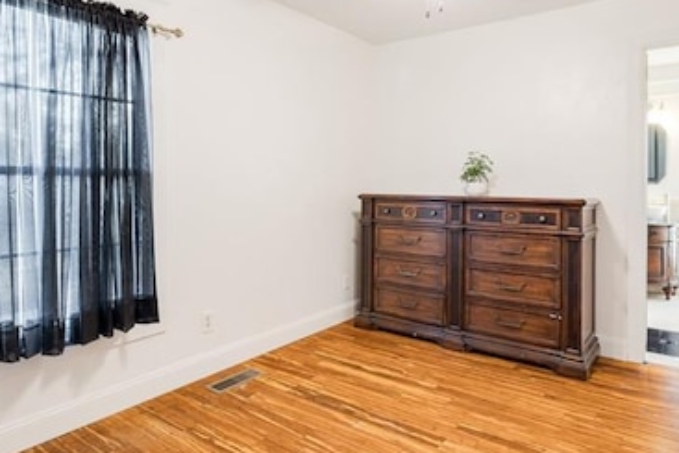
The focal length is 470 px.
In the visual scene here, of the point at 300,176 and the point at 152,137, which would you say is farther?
the point at 300,176

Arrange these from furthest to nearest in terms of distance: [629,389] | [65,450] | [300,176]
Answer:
[300,176] > [629,389] > [65,450]

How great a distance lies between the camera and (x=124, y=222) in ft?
8.08

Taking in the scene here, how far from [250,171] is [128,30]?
3.73 ft

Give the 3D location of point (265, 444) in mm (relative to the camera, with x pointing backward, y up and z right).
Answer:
(-2252, -996, -333)

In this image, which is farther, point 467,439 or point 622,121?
point 622,121

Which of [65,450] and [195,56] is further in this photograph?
[195,56]

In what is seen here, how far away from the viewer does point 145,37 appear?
253 centimetres

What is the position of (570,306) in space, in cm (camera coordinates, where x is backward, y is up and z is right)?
(-295, -49, 146)

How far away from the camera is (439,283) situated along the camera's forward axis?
352cm

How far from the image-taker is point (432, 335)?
3.56 m

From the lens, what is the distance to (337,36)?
12.9ft

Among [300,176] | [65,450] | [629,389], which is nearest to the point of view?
[65,450]

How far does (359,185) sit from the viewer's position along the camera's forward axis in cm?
430

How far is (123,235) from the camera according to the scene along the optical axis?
246 cm

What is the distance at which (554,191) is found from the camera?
344 cm

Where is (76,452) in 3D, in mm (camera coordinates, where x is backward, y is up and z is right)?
(-2237, -1005, -1173)

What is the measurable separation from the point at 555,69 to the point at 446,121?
93 cm

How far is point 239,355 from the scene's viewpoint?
3233mm

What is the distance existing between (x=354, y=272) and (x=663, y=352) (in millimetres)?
2424

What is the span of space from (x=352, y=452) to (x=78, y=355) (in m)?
1.43

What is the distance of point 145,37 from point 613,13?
3031mm

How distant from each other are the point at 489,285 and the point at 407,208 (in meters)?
0.86
